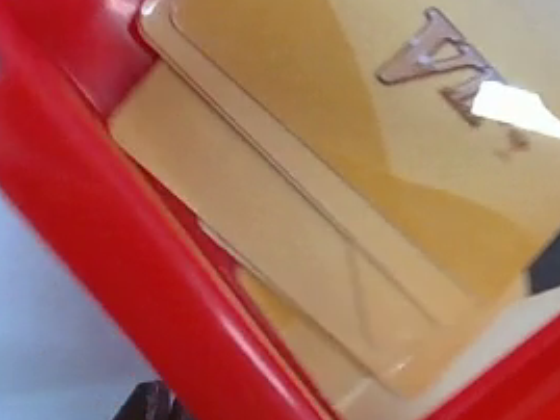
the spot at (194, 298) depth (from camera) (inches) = 3.7
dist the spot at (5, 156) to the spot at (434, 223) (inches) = 3.7
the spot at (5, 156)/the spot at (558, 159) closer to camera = spot at (5, 156)
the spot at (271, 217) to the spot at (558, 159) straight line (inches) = 2.2
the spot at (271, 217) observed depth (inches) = 5.9
